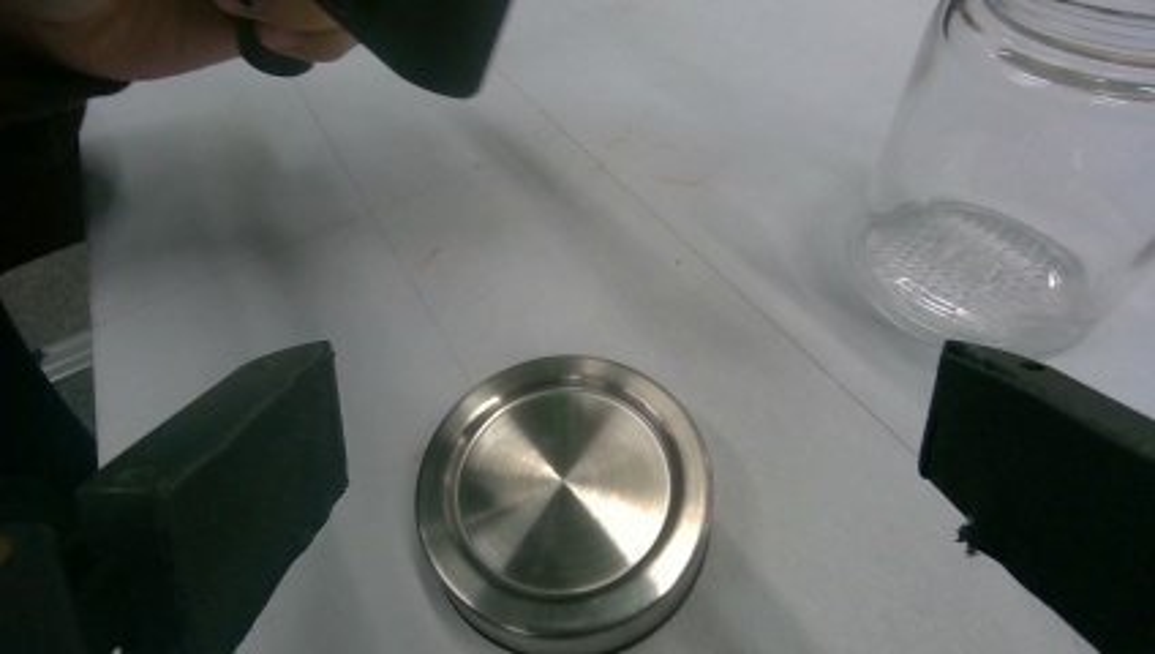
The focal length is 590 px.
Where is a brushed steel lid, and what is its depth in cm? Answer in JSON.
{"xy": [562, 483], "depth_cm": 14.3}
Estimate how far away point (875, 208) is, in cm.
22.0
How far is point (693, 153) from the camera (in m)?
0.250
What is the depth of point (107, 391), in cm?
19.3
